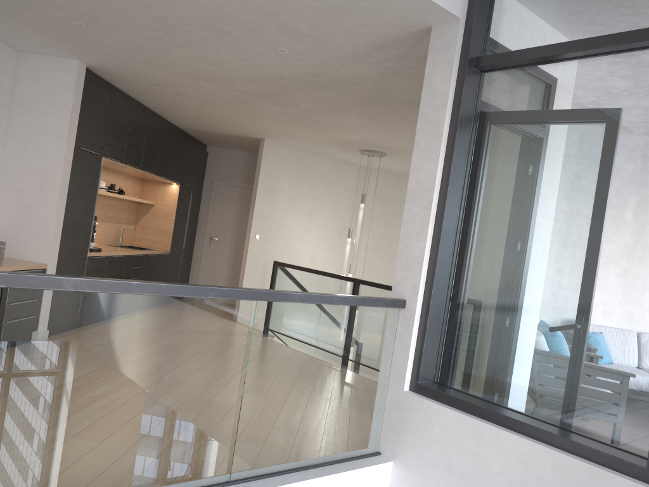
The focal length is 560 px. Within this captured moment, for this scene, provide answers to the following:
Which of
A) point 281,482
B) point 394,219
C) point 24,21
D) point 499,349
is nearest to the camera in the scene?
point 281,482

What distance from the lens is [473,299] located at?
3071 mm

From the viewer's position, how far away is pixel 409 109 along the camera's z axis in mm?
5271

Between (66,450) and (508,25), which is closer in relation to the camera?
(66,450)

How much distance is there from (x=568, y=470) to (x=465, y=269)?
3.69 ft

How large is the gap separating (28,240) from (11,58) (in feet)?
5.62

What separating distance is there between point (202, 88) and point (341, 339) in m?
3.70

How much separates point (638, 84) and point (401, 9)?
1292 millimetres

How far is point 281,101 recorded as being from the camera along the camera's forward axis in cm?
575

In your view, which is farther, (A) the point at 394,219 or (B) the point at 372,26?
(A) the point at 394,219

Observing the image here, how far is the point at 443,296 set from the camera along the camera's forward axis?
319 cm

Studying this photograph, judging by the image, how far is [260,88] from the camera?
17.5 ft

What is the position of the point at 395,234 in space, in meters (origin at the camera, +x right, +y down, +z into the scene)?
(1.22, -0.16, 9.66)

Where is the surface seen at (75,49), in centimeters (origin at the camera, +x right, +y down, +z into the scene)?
(-220, -171, 497)

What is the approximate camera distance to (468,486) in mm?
2779

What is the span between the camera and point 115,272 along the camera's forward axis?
22.4 feet

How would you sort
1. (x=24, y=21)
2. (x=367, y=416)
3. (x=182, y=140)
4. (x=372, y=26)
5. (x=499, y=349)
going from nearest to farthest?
1. (x=499, y=349)
2. (x=367, y=416)
3. (x=372, y=26)
4. (x=24, y=21)
5. (x=182, y=140)

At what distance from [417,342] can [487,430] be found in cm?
62

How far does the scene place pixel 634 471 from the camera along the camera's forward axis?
2278mm

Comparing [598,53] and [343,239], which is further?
[343,239]

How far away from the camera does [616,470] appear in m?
2.33

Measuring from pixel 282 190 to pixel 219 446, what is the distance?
6.24 metres

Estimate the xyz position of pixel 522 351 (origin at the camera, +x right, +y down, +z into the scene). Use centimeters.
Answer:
(100, 54, 283)
